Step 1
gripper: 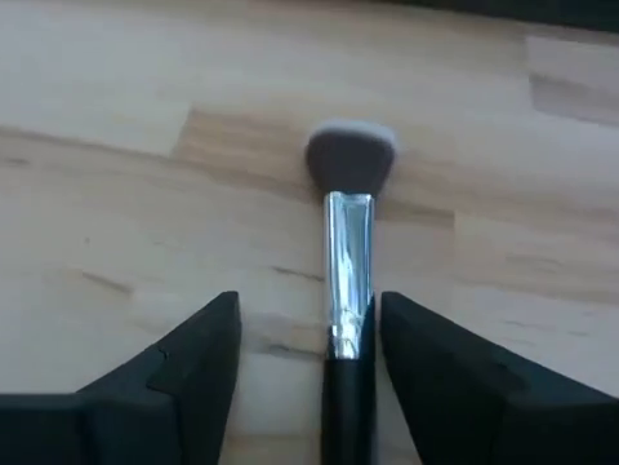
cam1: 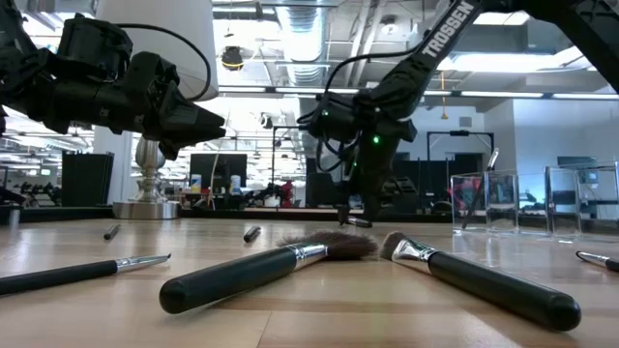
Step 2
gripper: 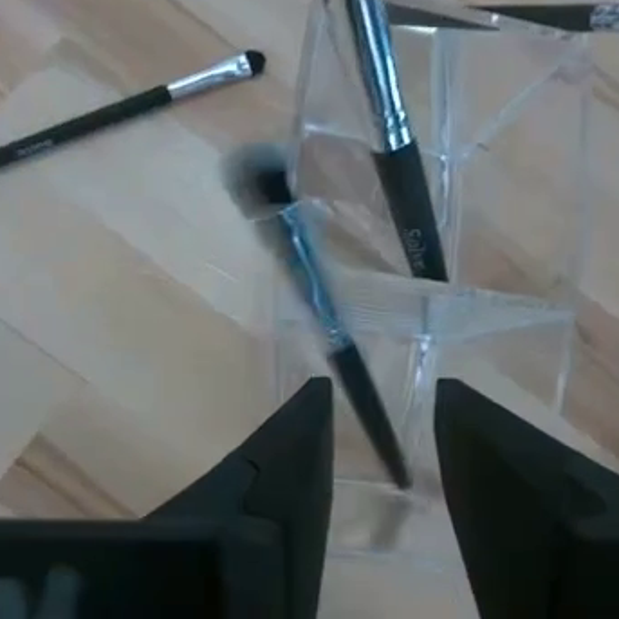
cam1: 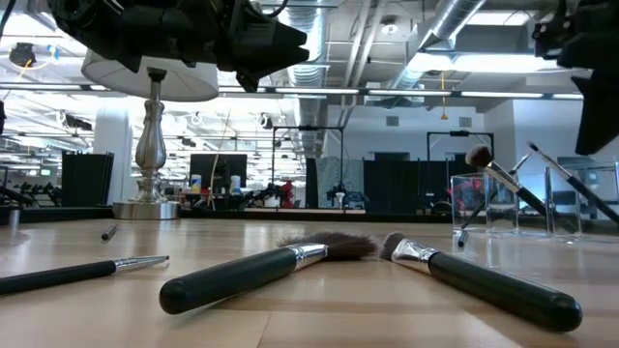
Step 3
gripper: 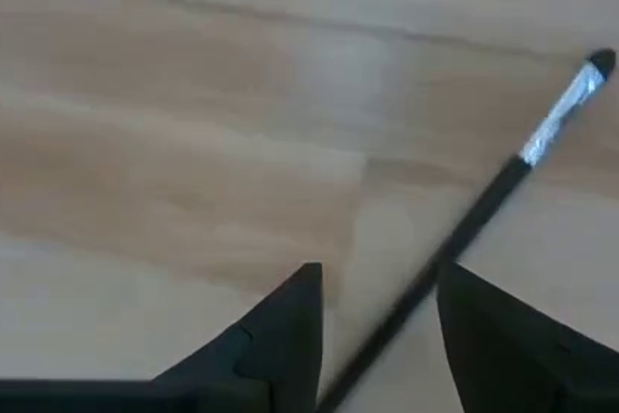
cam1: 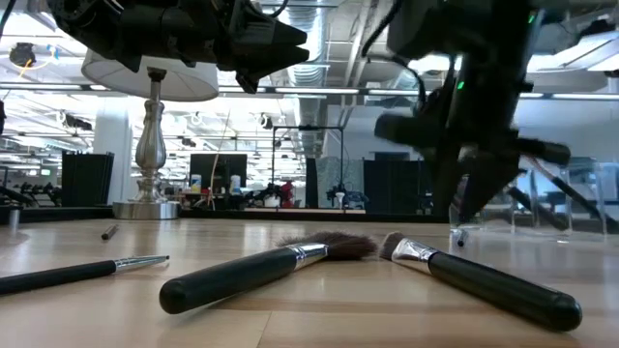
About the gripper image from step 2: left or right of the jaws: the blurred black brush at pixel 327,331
left
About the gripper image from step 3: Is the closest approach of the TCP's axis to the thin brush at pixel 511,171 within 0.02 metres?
No
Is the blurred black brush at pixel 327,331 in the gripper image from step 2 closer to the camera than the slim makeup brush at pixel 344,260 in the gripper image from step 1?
No
